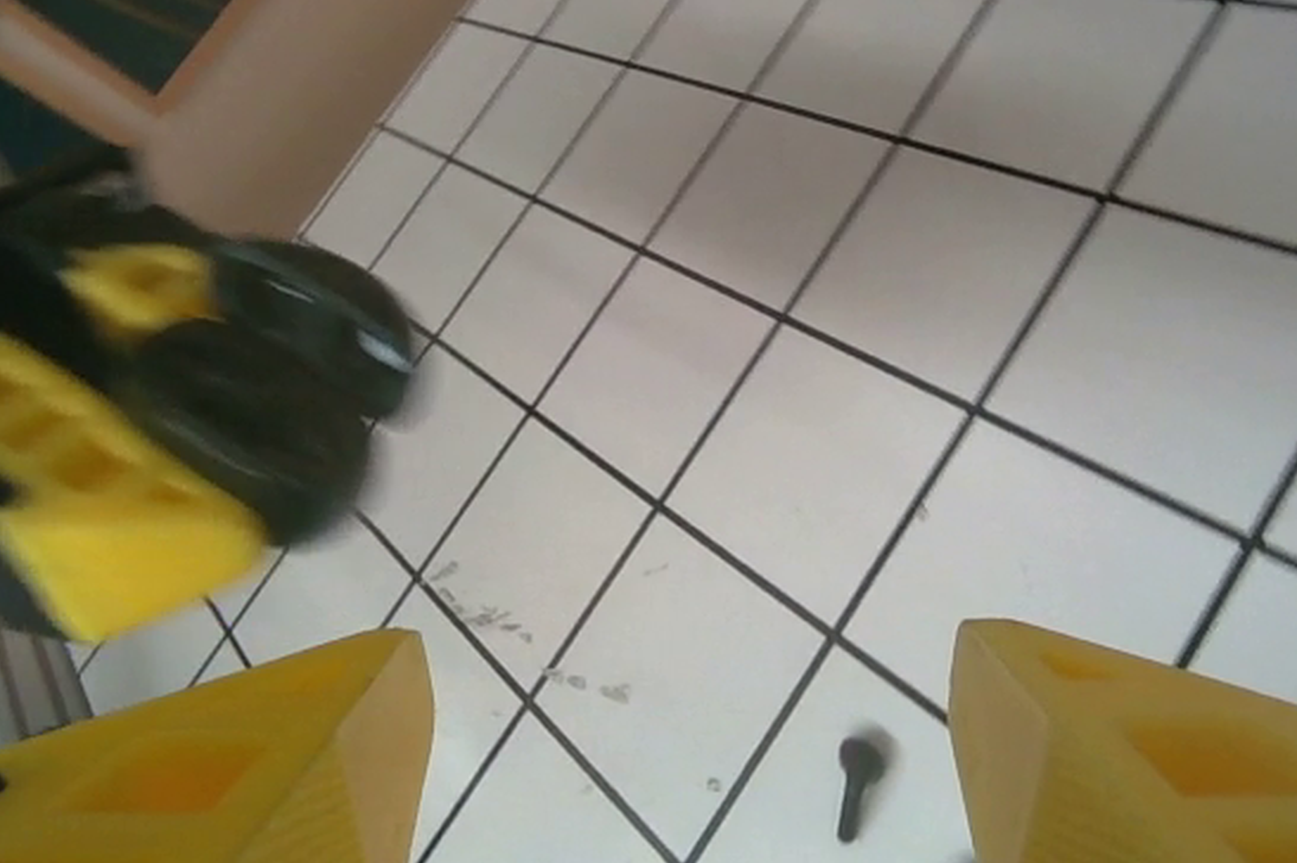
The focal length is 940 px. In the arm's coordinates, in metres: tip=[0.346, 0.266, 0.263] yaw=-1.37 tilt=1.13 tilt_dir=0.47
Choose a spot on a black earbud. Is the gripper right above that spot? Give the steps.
Black earbud: at (859, 781)
Going straight down, the gripper lands at: (1102, 855)
Gap right in the picture ≈ -0.071 m
Gap up in the picture ≈ 0.026 m
Picture right, in the arm's axes = (cos(yaw), sin(yaw)) = (cos(-1.37), sin(-1.37)) = (0.199, -0.980)
Picture up, in the arm's axes = (-sin(yaw), cos(yaw)) = (0.980, 0.199)
Move = gap right × picture right + gap up × picture up = -0.071 × (0.199, -0.980) + 0.026 × (0.980, 0.199) = (0.011, 0.075) m
Target = tip + move = (0.346, 0.266) + (0.011, 0.075) = (0.357, 0.341) m
Distance to move = √(0.011² + 0.075²) = 0.076 m
Lined up (within 0.02 m)? 0.076 ≥ 0.02, so no
